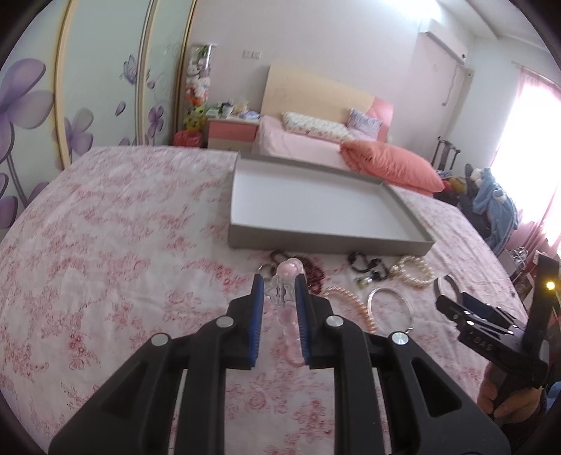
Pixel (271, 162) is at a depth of 39.3 centimetres.
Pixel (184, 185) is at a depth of 31.4 centimetres.
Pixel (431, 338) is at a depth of 19.1 centimetres.
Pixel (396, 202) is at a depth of 40.1 centimetres.
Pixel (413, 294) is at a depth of 24.5 centimetres.
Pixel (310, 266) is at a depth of 24.1 centimetres.
